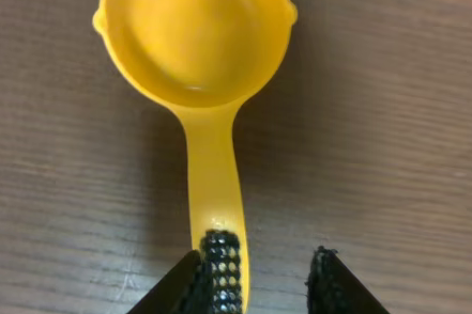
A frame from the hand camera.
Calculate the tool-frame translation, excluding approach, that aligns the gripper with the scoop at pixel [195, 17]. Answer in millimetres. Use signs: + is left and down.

28, -58

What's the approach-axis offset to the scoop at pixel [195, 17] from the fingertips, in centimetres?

8.6

